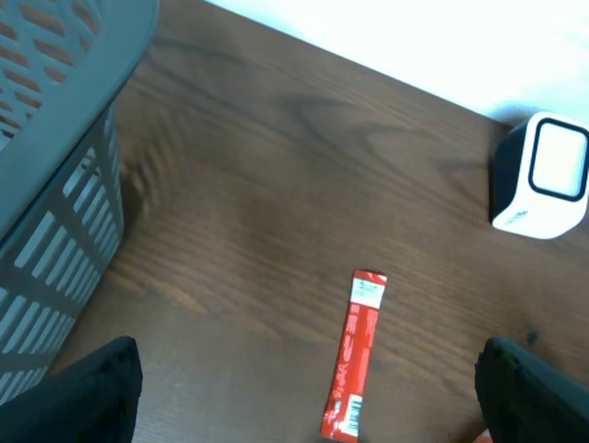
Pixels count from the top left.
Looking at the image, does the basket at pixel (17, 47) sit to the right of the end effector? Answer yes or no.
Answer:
No
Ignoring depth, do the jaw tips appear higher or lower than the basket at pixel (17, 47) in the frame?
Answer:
In the frame, the jaw tips appear lower than the basket at pixel (17, 47).
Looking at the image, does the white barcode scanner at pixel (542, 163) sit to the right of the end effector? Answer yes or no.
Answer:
Yes
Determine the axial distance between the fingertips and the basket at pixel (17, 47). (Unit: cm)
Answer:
Around 19.4 centimeters forward.
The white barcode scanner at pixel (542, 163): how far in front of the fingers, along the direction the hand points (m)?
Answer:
0.360 meters more.
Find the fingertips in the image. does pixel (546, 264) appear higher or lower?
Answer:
In the image, pixel (546, 264) appears higher than the fingertips.
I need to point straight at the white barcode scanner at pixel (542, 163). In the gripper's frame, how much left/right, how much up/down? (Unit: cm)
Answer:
The gripper should go 25.3 centimeters right and 8.2 centimeters down.
